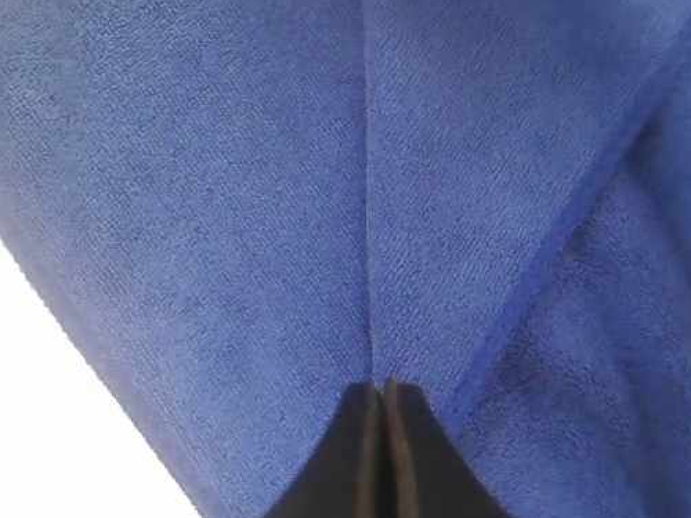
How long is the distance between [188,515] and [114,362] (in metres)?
0.046

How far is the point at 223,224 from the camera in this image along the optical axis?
0.175 meters

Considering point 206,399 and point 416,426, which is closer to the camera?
point 416,426

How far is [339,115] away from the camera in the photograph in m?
0.178

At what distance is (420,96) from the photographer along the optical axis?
0.574 ft

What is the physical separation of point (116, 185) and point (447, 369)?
0.311 ft

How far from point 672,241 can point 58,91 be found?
16.2 centimetres

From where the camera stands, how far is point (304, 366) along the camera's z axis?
0.563ft

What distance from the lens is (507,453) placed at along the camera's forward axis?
6.55 inches

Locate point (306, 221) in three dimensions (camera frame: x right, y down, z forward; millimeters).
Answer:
(-10, -10, 176)

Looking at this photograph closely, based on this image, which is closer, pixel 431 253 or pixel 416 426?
pixel 416 426

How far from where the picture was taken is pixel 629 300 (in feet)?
0.569

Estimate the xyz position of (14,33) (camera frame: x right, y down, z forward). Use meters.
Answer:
(-0.084, -0.057, 0.178)

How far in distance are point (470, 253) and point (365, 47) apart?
0.199ft

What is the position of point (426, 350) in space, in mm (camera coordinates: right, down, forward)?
(20, 23, 167)

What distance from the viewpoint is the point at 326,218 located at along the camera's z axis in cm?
17.6

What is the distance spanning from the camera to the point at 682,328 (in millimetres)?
172

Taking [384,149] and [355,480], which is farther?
[384,149]

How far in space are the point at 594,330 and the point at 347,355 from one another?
64 mm

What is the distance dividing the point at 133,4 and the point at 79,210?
55mm

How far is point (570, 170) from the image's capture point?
17.3cm
